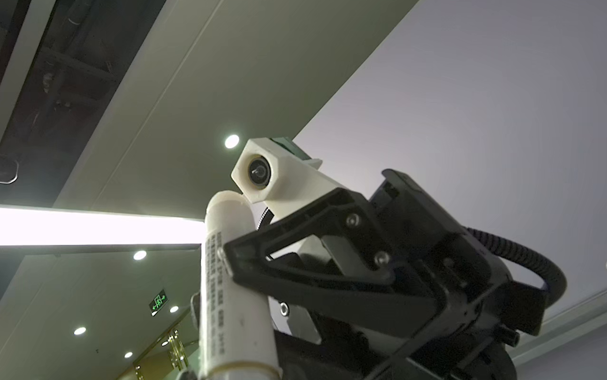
Of the two, the surface at [196, 33] and the surface at [326, 127], the farther is the surface at [196, 33].
Of the surface at [378, 84] and the surface at [6, 25], the one sitting further away is the surface at [6, 25].
Straight-line distance, the surface at [355, 313] to the surface at [196, 33]: 1.929 m.
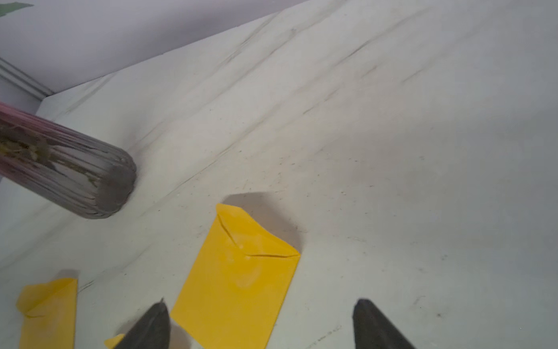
Of the two, the surface at [431, 120] and the surface at [206, 47], the farther is the surface at [206, 47].
Of the surface at [254, 112] and the surface at [387, 116], the one sitting further away is the surface at [254, 112].
Straight-line distance, the surface at [387, 116] to the surface at [431, 120]: 0.038 m.
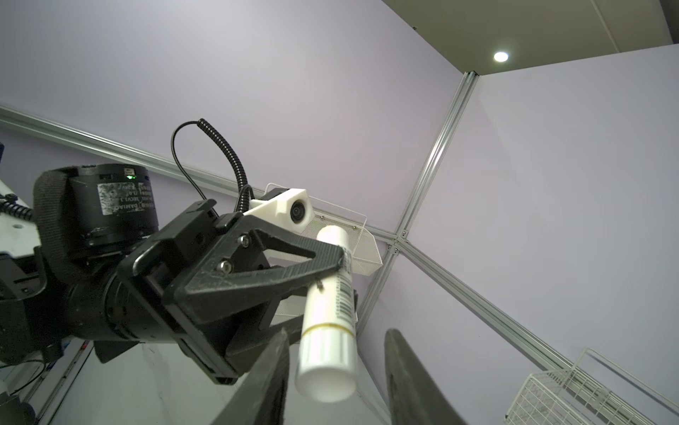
Of the two, the surface at [152, 219] and the surface at [253, 354], the farther is the surface at [152, 219].
Of the surface at [389, 202] and the surface at [302, 51], the one sitting further away is the surface at [389, 202].
Straight-line distance, the surface at [253, 354] to the surface at [152, 219]: 0.130 m.
